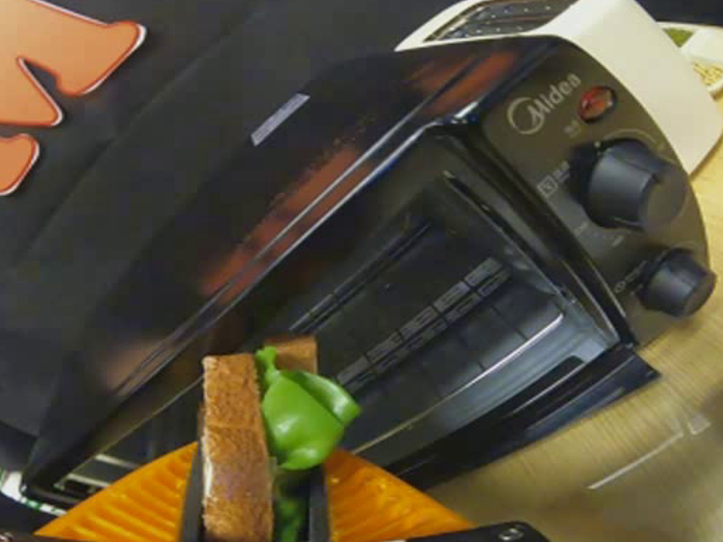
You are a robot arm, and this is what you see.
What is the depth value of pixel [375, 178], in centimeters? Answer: 12.8
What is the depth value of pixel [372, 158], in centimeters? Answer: 12.8
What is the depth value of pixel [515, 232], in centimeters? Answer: 15.4
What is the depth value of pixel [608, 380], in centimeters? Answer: 20.6
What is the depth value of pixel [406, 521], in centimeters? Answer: 9.0
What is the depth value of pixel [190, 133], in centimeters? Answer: 54.3
